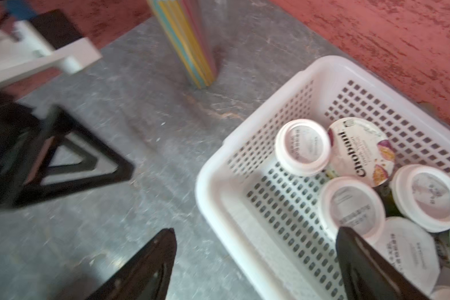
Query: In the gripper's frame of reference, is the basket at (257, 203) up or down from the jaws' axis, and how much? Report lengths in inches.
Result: down: 6
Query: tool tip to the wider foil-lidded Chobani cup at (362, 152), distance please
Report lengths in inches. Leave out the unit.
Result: 9
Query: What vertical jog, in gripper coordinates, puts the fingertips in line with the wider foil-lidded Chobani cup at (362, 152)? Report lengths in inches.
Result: down: 2
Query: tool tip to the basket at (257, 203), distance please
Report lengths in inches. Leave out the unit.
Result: 8
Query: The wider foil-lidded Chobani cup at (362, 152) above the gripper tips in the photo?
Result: yes
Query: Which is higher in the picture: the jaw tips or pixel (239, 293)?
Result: the jaw tips
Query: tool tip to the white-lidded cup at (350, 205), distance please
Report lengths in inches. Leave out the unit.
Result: 7
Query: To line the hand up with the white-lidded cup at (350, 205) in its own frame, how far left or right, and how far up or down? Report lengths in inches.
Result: right: 4, down: 3
